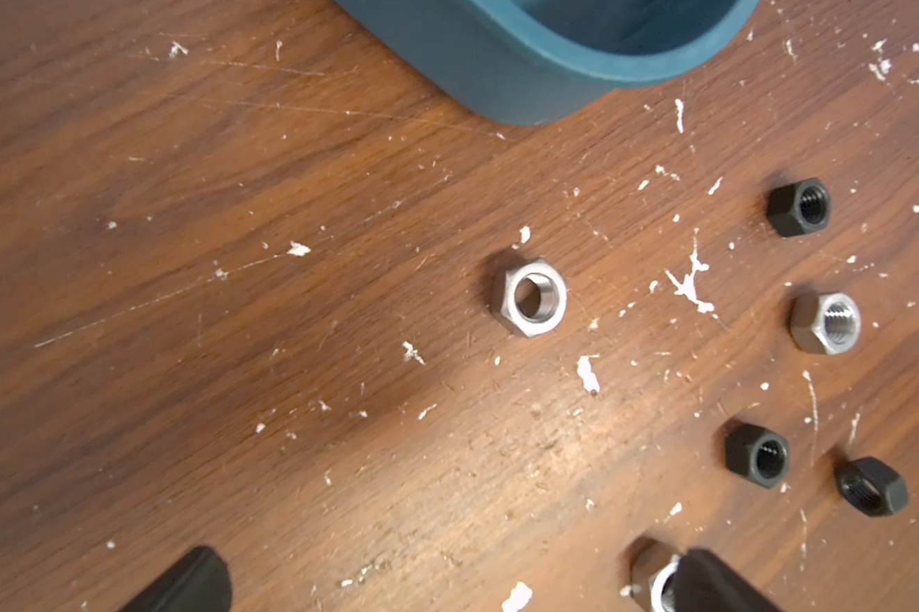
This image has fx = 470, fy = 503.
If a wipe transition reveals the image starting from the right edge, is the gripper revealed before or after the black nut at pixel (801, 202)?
after
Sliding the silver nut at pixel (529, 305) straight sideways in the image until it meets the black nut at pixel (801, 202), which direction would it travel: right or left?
right
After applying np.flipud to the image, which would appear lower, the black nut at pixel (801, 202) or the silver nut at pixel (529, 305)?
the black nut
